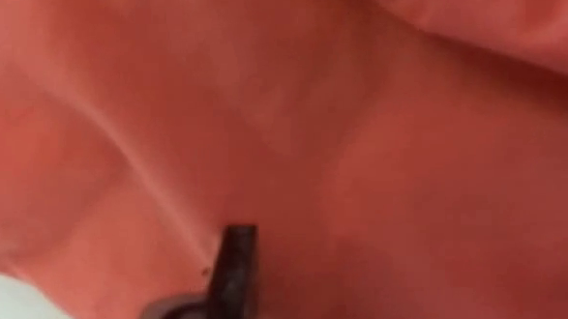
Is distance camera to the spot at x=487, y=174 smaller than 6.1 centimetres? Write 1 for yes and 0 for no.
0
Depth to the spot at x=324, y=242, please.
approx. 15.5 centimetres
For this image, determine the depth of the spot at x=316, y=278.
approx. 15.6 centimetres
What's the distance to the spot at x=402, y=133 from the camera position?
approx. 14.8 centimetres
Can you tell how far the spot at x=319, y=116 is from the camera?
approx. 15.5 centimetres
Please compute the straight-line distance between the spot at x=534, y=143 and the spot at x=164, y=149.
approx. 7.8 centimetres
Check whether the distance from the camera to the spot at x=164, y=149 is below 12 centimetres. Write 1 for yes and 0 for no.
0
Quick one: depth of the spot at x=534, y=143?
approx. 13.8 centimetres
